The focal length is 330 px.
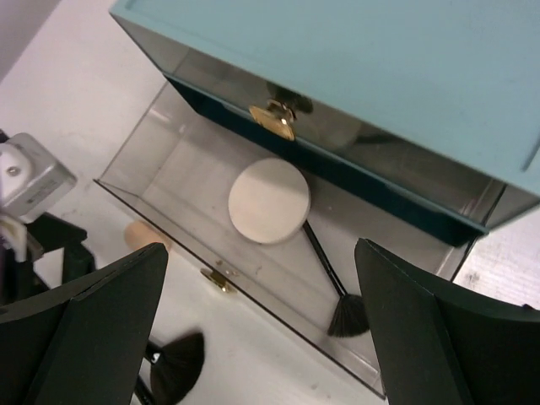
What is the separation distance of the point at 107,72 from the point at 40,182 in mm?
362

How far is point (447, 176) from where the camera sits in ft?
0.626

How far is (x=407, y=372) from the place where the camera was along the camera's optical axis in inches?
3.66

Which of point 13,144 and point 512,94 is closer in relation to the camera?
point 512,94

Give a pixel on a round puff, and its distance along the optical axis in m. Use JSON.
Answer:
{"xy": [268, 201], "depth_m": 0.338}

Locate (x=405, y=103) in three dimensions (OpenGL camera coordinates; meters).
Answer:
(0.074, 0.057, -0.185)

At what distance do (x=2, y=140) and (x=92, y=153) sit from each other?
26.6 centimetres

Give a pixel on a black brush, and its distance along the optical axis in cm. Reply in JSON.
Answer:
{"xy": [347, 317], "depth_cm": 30.3}

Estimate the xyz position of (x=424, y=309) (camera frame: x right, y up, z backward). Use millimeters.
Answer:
(38, -26, -82)

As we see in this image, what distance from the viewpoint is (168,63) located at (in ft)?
0.999

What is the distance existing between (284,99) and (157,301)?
6.03 inches

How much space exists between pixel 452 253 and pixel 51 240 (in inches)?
14.63

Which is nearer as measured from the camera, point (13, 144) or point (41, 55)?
point (13, 144)

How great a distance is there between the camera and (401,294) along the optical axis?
97mm

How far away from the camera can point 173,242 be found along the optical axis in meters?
0.377

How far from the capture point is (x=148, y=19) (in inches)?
10.01

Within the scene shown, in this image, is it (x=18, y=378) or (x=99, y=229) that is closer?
(x=18, y=378)

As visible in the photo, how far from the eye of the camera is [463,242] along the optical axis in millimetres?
293

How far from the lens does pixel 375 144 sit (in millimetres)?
209
